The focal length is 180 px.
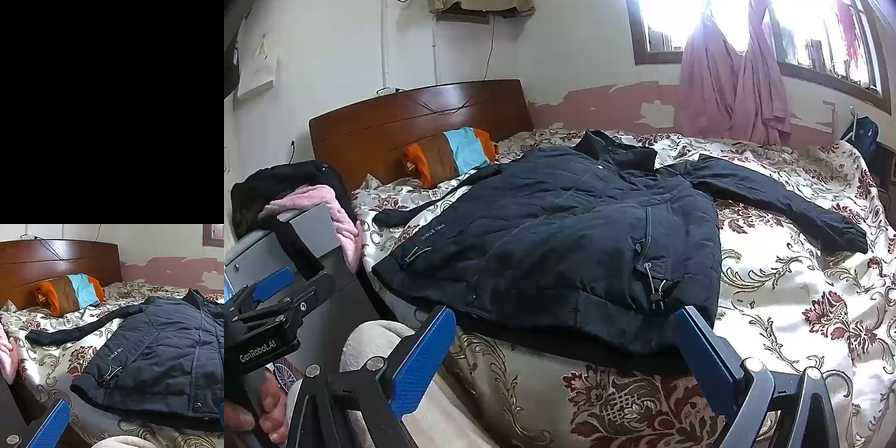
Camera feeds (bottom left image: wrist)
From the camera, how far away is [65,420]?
0.099 m

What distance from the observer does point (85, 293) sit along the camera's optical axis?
1.220m

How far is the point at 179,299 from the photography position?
0.727 meters

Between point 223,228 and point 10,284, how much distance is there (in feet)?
5.653

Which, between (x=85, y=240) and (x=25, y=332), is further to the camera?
(x=85, y=240)

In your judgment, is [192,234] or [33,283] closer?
[33,283]

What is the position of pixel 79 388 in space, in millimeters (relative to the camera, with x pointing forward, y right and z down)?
(306, -58, 89)

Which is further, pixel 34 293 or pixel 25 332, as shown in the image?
pixel 34 293

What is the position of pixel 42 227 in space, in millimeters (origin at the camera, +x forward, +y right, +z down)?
(1131, -552, -815)

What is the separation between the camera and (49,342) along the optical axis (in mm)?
616

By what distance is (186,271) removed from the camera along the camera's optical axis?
1.508m

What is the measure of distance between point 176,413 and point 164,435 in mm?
55

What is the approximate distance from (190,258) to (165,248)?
0.857 feet

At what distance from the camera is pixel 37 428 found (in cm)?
7.6

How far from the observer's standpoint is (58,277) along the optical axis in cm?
114.2

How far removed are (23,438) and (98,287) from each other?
131.5cm

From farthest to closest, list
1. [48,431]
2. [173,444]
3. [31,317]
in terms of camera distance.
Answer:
[31,317] → [173,444] → [48,431]

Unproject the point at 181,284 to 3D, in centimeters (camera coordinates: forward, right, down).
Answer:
(158.3, 63.1, -49.5)

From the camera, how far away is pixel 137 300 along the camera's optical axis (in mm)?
1353

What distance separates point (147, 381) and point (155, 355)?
7.8 cm

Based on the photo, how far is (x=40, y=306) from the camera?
43.76 inches

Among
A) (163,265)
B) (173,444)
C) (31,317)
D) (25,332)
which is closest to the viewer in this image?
(173,444)

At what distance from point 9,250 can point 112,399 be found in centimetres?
108.7
